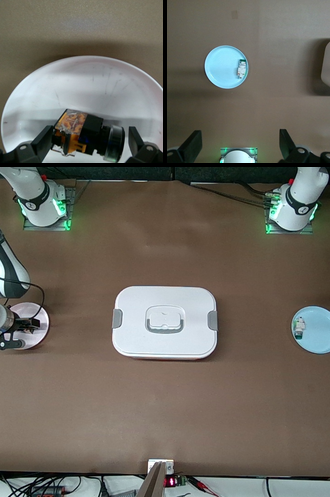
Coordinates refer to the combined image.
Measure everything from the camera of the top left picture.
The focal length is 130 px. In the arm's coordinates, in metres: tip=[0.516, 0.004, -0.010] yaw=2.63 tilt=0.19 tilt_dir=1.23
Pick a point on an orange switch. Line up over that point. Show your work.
Orange switch: pixel (86, 134)
Going straight down, the gripper lands at: (92, 129)
Error right in the picture ≈ -0.004 m
Error up in the picture ≈ 0.024 m, ignoring height (the point only appears below the landing spot because of the viewpoint)
Picture right, in the arm's axes = (cos(yaw), sin(yaw)) = (cos(2.63), sin(2.63)) = (-0.872, 0.490)
Picture up, in the arm's axes = (-sin(yaw), cos(yaw)) = (-0.490, -0.872)
Move = error right × picture right + error up × picture up = -0.004 × (-0.872, 0.490) + 0.024 × (-0.490, -0.872) = (-0.008, -0.023) m
Target = tip + move = (0.516, 0.004) + (-0.008, -0.023) = (0.508, -0.019) m
Distance to move = √((-0.008)² + (-0.023)²) = 0.024 m
Lined up before the move (within 0.02 m)? 0.024 ≥ 0.02, so no
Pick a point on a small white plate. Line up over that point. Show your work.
Small white plate: pixel (93, 81)
Going straight down, the gripper lands at: (92, 129)
Error right in the picture ≈ 0.004 m
Error up in the picture ≈ 0.065 m
Picture right, in the arm's axes = (cos(yaw), sin(yaw)) = (cos(2.63), sin(2.63)) = (-0.872, 0.490)
Picture up, in the arm's axes = (-sin(yaw), cos(yaw)) = (-0.490, -0.872)
Move = error right × picture right + error up × picture up = 0.004 × (-0.872, 0.490) + 0.065 × (-0.490, -0.872) = (-0.035, -0.055) m
Target = tip + move = (0.516, 0.004) + (-0.035, -0.055) = (0.481, -0.051) m
Distance to move = √((-0.035)² + (-0.055)²) = 0.065 m
Lined up before the move (within 0.02 m)? 0.065 ≥ 0.02, so no
